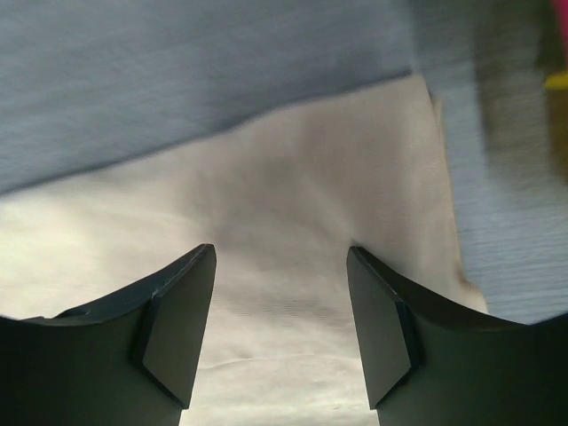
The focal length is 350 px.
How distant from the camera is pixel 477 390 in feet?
0.180

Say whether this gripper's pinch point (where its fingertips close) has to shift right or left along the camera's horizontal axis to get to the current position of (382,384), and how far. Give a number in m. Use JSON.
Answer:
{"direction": "right", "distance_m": 0.030}

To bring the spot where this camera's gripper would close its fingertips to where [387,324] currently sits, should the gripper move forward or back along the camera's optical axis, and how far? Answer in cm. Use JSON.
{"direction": "back", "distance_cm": 5.8}

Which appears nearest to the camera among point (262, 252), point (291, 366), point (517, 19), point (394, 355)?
point (394, 355)

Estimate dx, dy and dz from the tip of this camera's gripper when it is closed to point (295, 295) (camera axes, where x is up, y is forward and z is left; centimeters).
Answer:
(-2.2, 1.8, -0.8)

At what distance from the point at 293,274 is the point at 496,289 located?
89 mm

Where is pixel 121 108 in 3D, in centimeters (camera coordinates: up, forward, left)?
(4.5, 15.1, 7.2)

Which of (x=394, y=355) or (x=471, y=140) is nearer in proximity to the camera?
(x=394, y=355)

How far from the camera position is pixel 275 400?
19.4cm

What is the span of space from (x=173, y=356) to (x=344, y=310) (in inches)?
3.61

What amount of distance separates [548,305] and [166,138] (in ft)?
0.591

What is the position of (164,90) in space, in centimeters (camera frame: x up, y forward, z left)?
(5.1, 14.5, 5.0)

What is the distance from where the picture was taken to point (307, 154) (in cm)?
14.3

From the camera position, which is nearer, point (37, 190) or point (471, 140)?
point (471, 140)

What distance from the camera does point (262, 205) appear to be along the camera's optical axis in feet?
0.507

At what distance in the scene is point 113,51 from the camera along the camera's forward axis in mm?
143

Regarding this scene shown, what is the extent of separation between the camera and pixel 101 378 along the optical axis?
62 mm

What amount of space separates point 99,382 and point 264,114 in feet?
0.356

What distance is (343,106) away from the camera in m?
0.134

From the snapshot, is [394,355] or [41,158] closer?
[394,355]

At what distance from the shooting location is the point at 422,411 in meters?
0.074

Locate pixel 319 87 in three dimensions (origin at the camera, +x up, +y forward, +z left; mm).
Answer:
(48, 134, -13)

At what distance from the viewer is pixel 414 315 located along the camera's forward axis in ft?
0.247

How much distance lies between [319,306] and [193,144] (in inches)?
3.74

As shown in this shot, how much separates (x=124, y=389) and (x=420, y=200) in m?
0.120

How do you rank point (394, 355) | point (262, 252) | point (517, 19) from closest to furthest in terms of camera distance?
point (394, 355), point (517, 19), point (262, 252)

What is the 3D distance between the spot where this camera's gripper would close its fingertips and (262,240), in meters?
0.015
